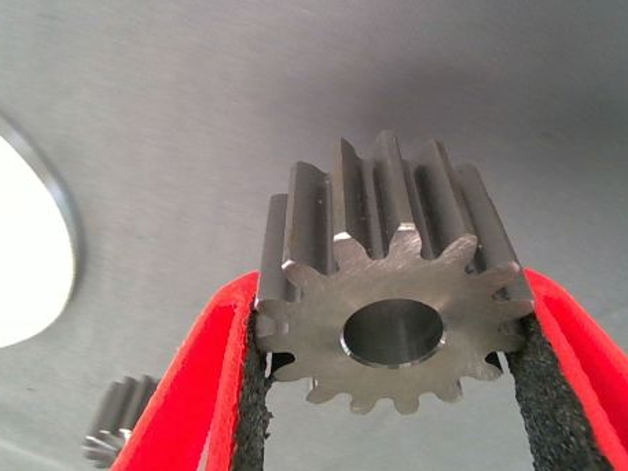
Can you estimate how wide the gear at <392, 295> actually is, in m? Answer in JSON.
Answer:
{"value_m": 0.039}
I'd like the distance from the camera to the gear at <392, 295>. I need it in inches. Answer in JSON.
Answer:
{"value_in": 3.0}
